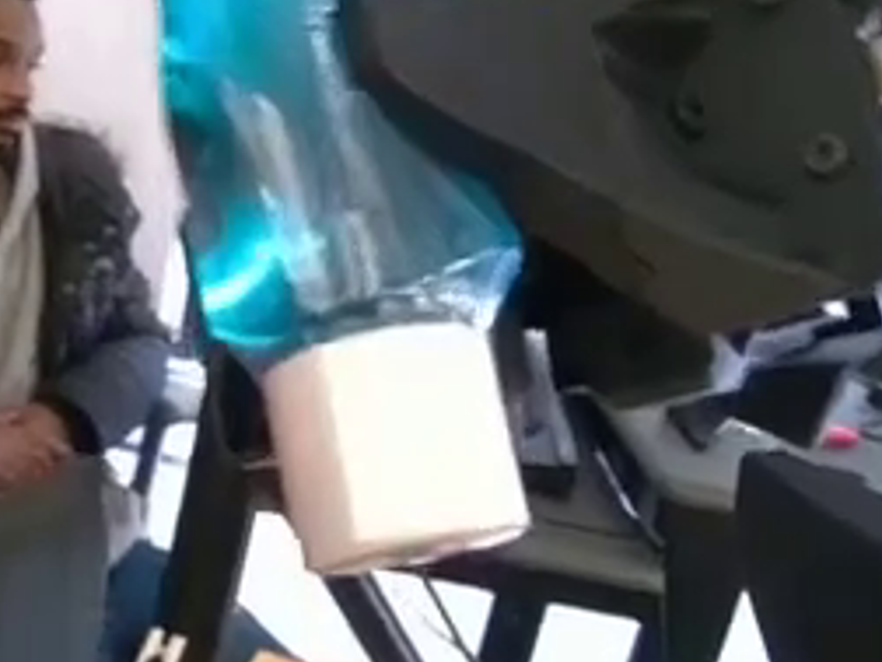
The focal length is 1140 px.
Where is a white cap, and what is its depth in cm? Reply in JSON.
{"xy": [400, 443], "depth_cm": 10.0}
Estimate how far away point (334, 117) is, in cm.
11.1
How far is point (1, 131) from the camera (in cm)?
140.3
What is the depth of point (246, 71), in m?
0.112
